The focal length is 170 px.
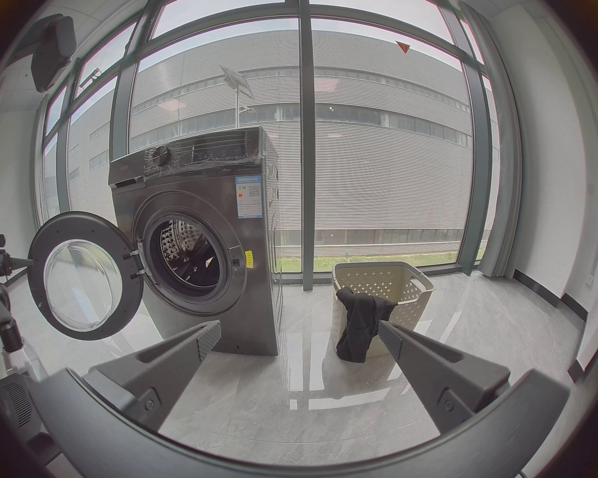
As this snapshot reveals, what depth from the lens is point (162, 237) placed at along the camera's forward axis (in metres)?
0.54

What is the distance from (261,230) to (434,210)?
1.34m

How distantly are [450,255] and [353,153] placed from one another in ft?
4.20

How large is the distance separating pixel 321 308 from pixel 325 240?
44.8 cm

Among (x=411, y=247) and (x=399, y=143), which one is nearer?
(x=399, y=143)

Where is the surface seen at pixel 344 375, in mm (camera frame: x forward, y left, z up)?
(544, -182, -537)

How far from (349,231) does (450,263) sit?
111.1cm

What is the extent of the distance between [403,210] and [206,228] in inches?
47.74

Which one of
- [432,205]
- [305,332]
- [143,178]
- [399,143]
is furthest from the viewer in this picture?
[432,205]

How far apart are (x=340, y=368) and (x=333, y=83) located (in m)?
1.49

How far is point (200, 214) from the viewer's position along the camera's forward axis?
17.14 inches

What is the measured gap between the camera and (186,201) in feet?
1.37

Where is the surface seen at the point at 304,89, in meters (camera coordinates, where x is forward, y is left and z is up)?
(0.725, -0.033, 0.808)

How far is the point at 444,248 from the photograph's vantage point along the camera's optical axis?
3.966ft

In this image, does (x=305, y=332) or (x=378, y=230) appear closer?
(x=305, y=332)

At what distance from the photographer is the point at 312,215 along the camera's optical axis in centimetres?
95.4

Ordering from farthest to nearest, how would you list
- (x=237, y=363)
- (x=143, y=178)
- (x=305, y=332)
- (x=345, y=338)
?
(x=305, y=332)
(x=237, y=363)
(x=345, y=338)
(x=143, y=178)

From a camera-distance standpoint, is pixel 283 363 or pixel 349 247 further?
pixel 349 247

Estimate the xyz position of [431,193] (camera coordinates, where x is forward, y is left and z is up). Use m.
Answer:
(1.052, -0.997, 0.340)

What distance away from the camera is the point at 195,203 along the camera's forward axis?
421 mm

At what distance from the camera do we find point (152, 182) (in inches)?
15.29

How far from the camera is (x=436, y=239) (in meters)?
1.18

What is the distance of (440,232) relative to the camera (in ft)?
3.81
